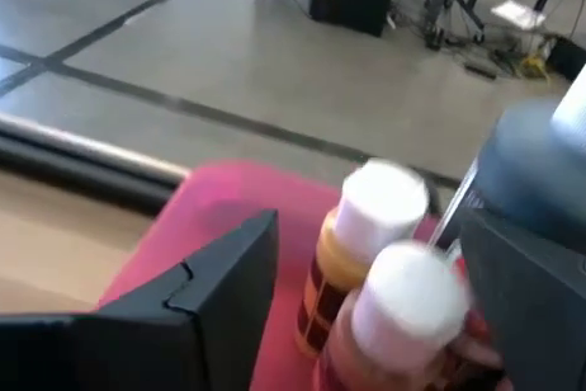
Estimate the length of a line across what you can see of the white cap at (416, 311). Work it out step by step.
Actual span ≈ 2.6 cm
Edge pixels: (363, 288), (460, 330)
Span in pixels = √((460 − 363)² + (330 − 288)²) = 106 px
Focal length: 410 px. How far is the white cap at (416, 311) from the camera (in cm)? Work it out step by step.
Distance from the camera = focal length × actual span / span in pixels = 410 × 2.6 / 106 = 10.1 cm
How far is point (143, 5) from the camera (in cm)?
223.4
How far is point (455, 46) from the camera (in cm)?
260.7
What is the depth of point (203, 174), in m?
0.164
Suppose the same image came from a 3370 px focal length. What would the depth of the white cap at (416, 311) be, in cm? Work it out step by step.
Distance from the camera = focal length × actual span / span in pixels = 3370 × 2.6 / 106 = 82.7 cm
